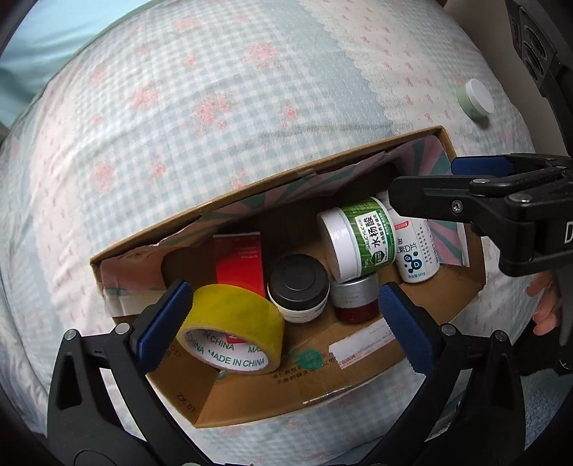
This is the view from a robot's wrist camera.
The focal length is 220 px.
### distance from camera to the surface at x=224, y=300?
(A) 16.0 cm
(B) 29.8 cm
A

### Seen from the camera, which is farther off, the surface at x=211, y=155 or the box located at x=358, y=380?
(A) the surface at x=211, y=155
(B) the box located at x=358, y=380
A

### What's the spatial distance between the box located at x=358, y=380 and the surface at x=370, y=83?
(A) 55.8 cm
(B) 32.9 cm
B

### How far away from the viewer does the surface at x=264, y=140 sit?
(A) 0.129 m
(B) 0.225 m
B

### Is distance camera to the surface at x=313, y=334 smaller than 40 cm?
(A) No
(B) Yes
B

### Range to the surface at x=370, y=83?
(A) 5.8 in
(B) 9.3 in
B

